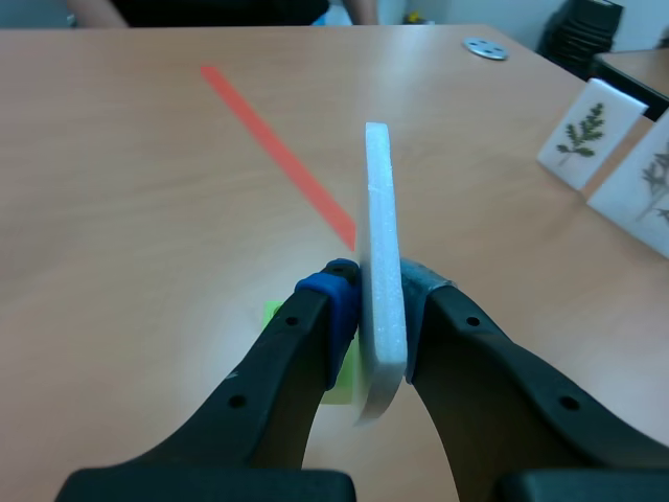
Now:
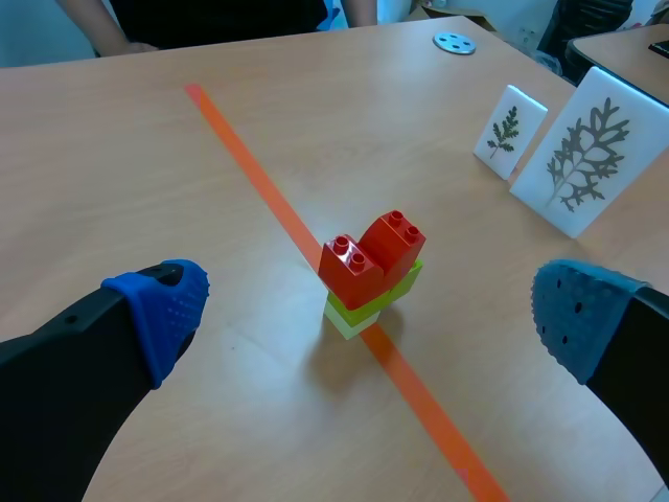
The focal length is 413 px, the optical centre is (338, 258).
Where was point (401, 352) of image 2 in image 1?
hidden
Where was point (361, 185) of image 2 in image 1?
[423, 189]
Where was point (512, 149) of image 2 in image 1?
[592, 153]
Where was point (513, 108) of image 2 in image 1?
[598, 105]
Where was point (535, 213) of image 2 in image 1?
[622, 230]
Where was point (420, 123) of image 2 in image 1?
[474, 124]
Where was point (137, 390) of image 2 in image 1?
on the gripper
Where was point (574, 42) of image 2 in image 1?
[600, 58]
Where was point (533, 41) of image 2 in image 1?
hidden
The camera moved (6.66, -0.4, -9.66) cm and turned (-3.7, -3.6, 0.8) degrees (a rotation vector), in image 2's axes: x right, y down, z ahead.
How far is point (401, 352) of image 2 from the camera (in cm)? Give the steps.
In image 1: hidden, so can't triangulate
Estimated depth ≈ 32.0 cm
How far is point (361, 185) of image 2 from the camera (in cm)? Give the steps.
In image 1: (423, 189)
Lens distortion: small
Corrected for the turn = (423, 189) rotated by (3.7, 3.6, -0.8) degrees = (451, 159)
Disparity in x = 451 − 361 = 90 px
Pixels from centre = 451 − 338 = 113 px
Depth = (focal length × move right − pixels from centre × move ahead) ÷ disparity = (413 × 6.66 − 113 × (-9.66)) ÷ 90 = (2750.58 − (-1091.58)) ÷ 90 = 3842.16 ÷ 90 = 42.7 cm
